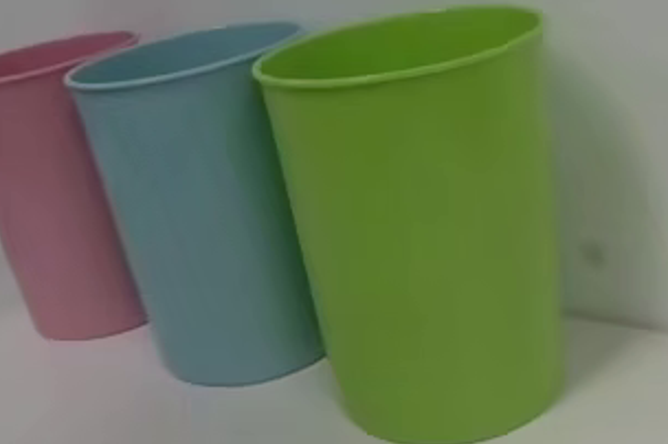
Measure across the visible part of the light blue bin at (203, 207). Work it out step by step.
True size ≈ 26.2 cm
Opposite edges: (183, 36), (204, 385)
Apparent size = √((204 − 183)² + (385 − 36)²) = 350 px
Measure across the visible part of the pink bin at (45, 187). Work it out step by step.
True size ≈ 25.5 cm
Opposite edges: (35, 45), (45, 337)
Apparent size = √((45 − 35)² + (337 − 45)²) = 292 px
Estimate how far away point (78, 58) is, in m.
0.736
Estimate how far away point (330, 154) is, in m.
0.444
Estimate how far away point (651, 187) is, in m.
0.541
